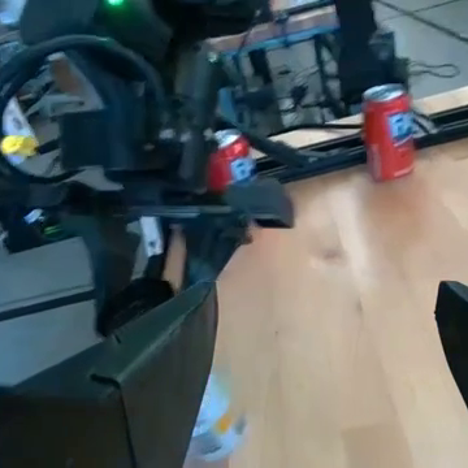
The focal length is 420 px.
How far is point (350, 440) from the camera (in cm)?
32.9
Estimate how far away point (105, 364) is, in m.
0.063
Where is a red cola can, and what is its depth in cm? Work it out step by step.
Location: (388, 103)
Edges: (387, 84), (390, 178)
Size in pixels = √((390 − 387)² + (178 − 84)²) = 94 px
Actual size ≈ 13.0 cm
Depth = focal length × actual size ÷ size in pixels = 420 × 13.0 ÷ 94 = 58.1 cm
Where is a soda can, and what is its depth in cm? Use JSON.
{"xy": [220, 423], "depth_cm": 33.4}
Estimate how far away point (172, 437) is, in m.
0.075
